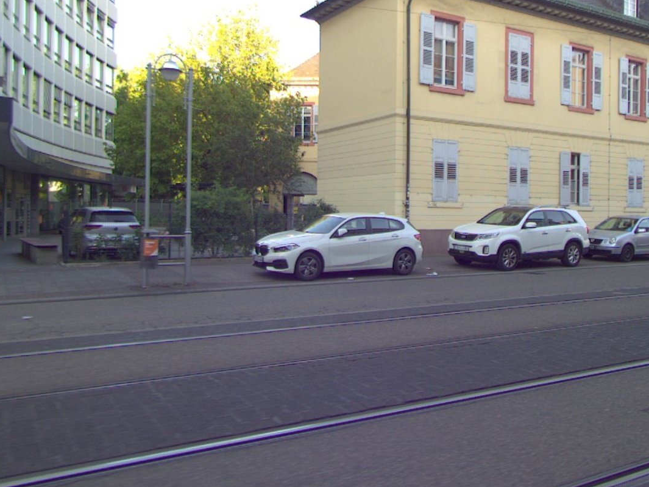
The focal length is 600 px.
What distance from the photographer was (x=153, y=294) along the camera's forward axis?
10839 millimetres

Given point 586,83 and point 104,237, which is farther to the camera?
point 586,83

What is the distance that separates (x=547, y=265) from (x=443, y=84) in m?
7.02

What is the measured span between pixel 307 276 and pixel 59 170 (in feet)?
81.0

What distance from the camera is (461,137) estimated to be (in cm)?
2070

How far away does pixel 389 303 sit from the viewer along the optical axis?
32.3 feet

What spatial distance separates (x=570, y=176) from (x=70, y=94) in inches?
1139

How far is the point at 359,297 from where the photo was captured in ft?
34.6

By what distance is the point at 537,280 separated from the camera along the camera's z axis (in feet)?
42.6

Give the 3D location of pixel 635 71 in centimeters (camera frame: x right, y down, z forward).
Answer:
(1360, -722, 2562)

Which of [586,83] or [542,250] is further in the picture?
[586,83]

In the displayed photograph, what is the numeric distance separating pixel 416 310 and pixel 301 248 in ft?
17.6

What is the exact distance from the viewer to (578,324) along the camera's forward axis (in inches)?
293

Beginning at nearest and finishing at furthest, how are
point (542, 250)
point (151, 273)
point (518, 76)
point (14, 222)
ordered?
1. point (151, 273)
2. point (542, 250)
3. point (518, 76)
4. point (14, 222)

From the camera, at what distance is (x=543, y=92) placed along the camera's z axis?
2266 centimetres

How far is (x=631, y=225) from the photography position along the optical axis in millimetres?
19549

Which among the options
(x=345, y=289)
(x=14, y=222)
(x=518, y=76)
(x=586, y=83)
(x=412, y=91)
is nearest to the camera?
(x=345, y=289)

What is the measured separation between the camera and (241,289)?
38.0 ft

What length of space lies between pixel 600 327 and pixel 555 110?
1781 cm

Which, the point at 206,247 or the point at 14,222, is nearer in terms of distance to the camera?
the point at 206,247

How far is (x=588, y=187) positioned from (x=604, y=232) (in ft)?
17.7

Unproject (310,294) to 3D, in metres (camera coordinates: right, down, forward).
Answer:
(-0.25, 0.87, 10.94)

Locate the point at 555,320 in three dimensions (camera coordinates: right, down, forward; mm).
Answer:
(2947, 939, 7678)
